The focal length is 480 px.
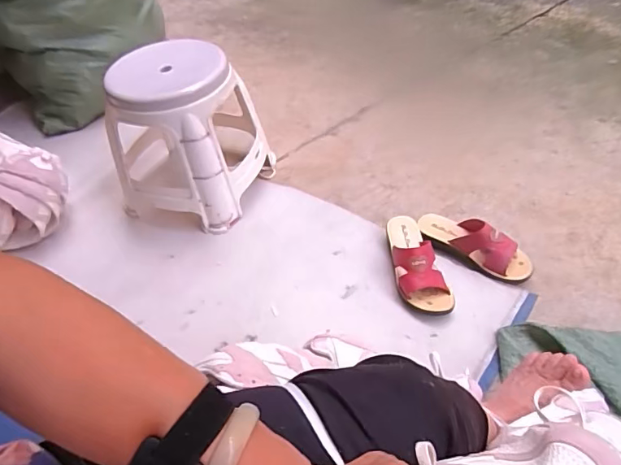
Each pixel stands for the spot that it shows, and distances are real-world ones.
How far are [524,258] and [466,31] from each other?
41.44 inches

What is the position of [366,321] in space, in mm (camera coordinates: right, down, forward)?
(102, 161, 868)

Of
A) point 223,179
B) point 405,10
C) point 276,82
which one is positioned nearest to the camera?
point 223,179

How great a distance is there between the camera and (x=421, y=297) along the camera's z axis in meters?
0.860

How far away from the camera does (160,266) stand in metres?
1.014

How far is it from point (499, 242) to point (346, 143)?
51.0 cm

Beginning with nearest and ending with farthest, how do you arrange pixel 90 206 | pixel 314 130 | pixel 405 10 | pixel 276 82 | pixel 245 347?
1. pixel 245 347
2. pixel 90 206
3. pixel 314 130
4. pixel 276 82
5. pixel 405 10

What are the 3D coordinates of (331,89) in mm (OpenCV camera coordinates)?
(63, -435, 1451)

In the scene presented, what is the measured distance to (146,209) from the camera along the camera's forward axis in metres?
1.070

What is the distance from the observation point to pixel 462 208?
104.4cm

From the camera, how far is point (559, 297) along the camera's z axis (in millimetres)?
868

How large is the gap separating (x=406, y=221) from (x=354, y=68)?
774mm

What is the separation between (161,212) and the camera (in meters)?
1.053

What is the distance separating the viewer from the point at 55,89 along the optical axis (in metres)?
1.295

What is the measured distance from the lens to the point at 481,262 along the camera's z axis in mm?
902

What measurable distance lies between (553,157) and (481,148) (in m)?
0.164

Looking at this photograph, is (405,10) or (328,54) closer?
(328,54)

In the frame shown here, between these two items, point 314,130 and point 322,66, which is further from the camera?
point 322,66

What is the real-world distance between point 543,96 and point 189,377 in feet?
4.464

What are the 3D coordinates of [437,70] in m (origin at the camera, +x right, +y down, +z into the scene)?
(0.401, -0.511, 1.508)

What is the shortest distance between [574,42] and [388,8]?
674mm

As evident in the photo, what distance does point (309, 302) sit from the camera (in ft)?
2.963

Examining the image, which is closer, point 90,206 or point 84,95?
point 90,206
